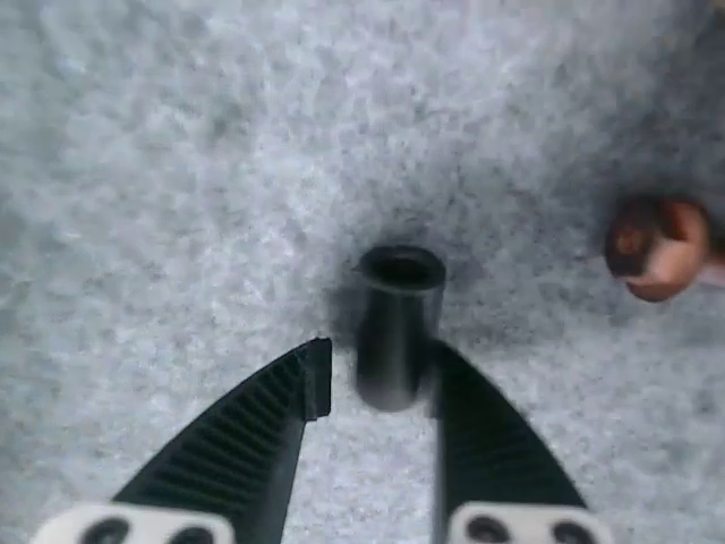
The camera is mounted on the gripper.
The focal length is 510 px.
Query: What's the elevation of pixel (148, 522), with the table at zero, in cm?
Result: It's 5.4 centimeters up.
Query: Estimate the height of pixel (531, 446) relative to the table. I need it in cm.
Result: Its height is 3.5 centimeters.
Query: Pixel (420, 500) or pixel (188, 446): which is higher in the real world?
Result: Pixel (188, 446) is higher.
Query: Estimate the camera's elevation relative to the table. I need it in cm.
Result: It's 9.4 centimeters up.
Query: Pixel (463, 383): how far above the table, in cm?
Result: Its height is 1.7 centimeters.
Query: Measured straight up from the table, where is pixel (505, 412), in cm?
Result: It's 2.6 centimeters up.
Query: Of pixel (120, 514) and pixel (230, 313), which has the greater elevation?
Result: Pixel (120, 514) is higher.
